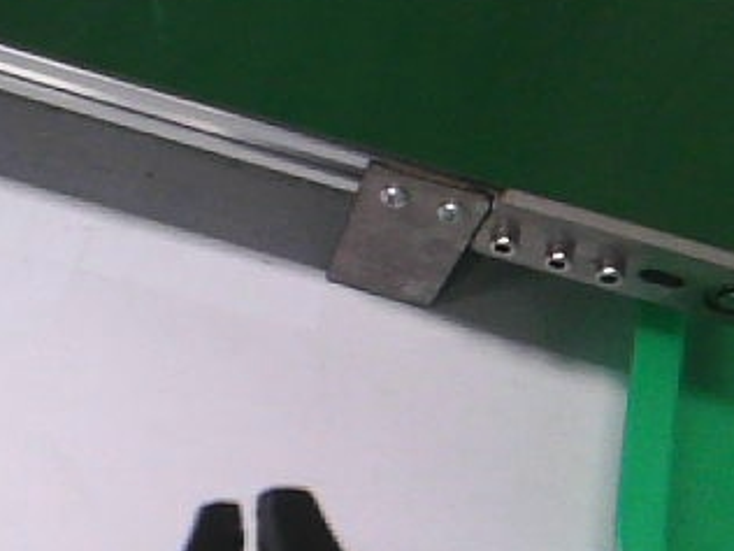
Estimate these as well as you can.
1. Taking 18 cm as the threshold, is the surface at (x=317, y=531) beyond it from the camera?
no
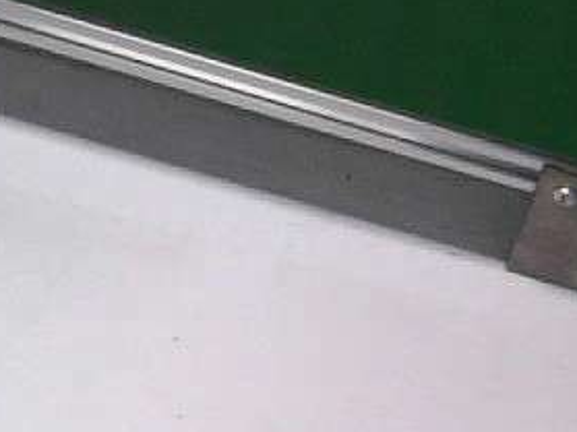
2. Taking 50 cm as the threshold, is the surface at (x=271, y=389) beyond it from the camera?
no
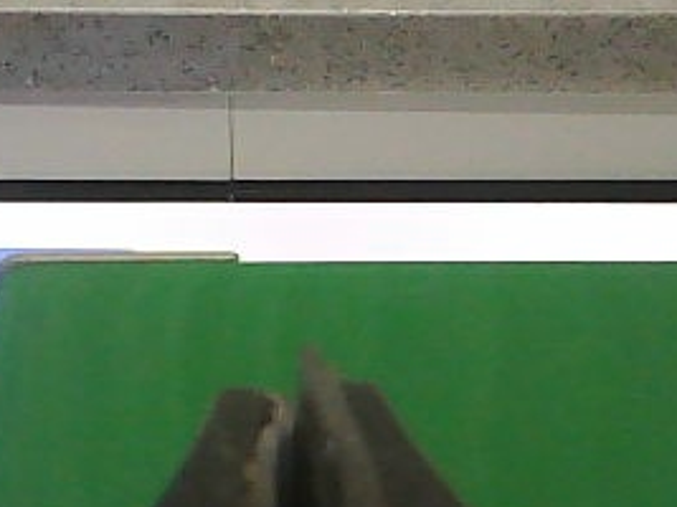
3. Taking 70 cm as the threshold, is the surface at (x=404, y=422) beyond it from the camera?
no
